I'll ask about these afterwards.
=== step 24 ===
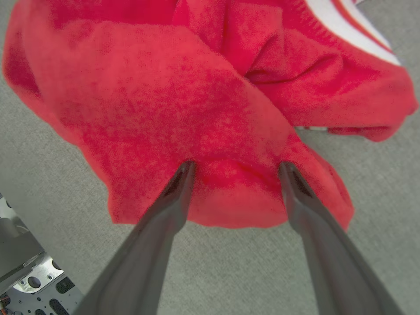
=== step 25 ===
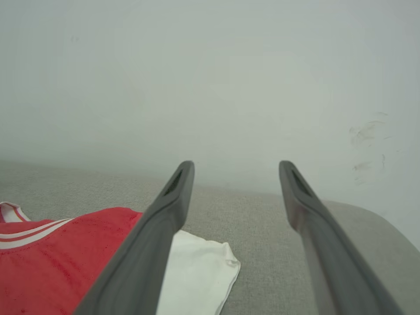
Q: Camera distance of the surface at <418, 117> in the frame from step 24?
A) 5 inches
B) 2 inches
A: A) 5 inches
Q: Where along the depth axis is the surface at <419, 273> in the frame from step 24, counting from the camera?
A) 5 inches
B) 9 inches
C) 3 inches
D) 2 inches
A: A) 5 inches
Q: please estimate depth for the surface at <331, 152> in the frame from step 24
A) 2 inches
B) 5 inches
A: B) 5 inches
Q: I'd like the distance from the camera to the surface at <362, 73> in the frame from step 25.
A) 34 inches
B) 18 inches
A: B) 18 inches
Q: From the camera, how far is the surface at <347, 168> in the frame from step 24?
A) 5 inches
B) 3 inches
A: A) 5 inches
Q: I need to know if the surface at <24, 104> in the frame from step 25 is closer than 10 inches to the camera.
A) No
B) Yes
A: A) No
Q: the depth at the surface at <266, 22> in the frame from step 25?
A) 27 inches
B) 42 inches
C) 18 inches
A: C) 18 inches
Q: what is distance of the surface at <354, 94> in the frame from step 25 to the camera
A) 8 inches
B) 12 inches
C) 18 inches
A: C) 18 inches
